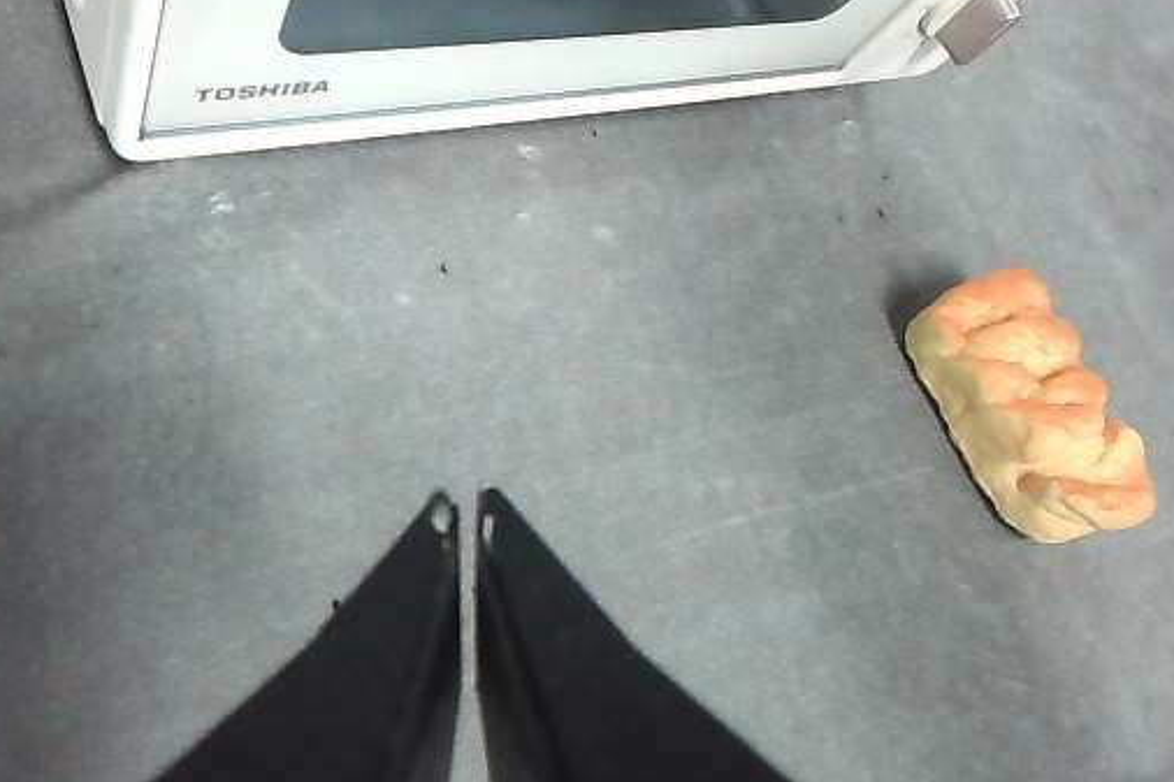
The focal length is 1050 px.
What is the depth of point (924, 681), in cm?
36.6
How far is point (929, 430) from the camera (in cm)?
42.2
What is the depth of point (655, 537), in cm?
35.3
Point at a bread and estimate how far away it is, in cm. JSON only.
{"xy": [1063, 472], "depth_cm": 38.1}
